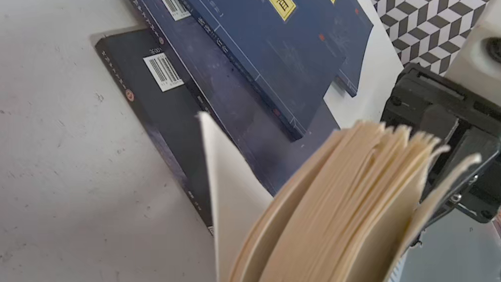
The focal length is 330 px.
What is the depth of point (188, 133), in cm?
28.2
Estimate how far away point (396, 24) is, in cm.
65.9
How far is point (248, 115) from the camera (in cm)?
31.2
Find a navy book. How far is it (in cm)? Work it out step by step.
Position in the image: (164, 105)
Opposite edges: (151, 138), (200, 108)
Size in the image = √((200 − 151)² + (138 − 108)²) = 57 px
Real size ≈ 4.8 cm
Depth = focal length × real size / size in the image = 330 × 4.8 / 57 = 27.8 cm
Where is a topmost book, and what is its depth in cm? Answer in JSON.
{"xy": [289, 27], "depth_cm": 36.9}
